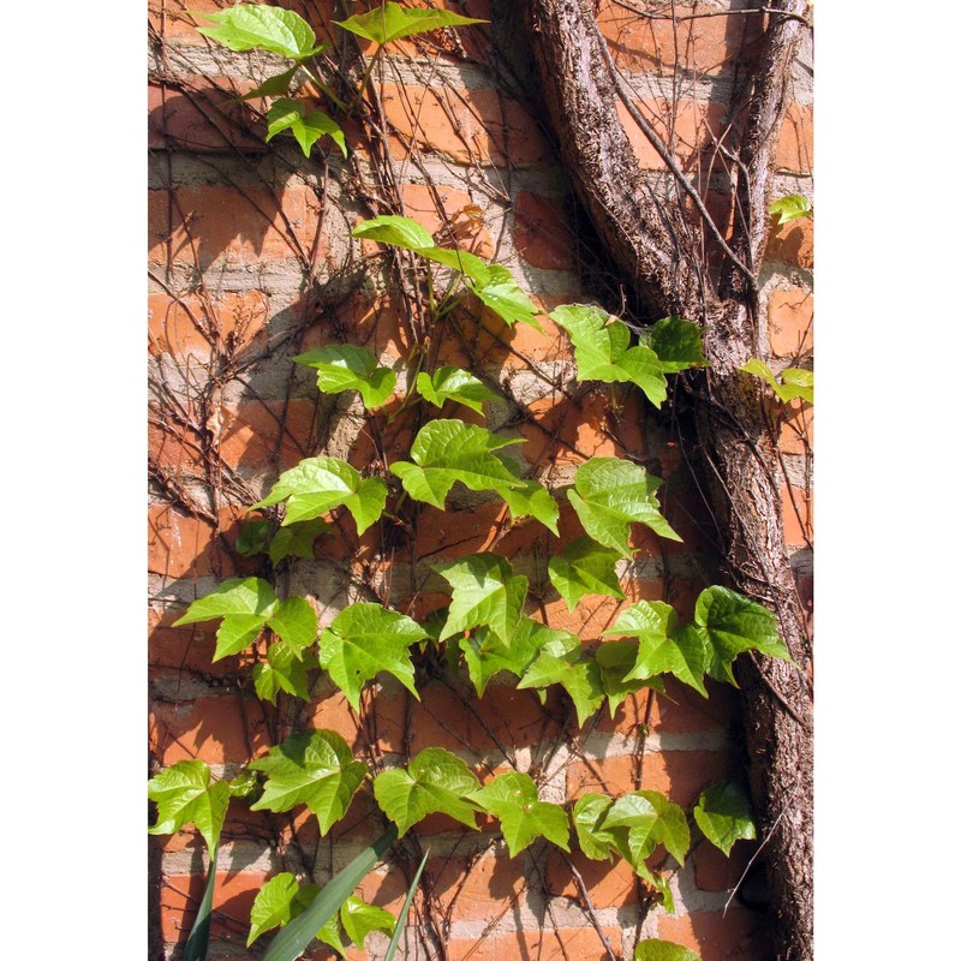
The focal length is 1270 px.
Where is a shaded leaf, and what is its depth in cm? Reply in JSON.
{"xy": [327, 491], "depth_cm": 92.4}
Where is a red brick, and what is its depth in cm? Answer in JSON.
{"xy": [232, 225], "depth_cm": 97.6}
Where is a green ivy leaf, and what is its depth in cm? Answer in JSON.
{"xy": [454, 461], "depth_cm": 93.2}
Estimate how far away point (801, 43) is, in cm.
102.8
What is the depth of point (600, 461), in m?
0.975
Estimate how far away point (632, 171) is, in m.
0.996
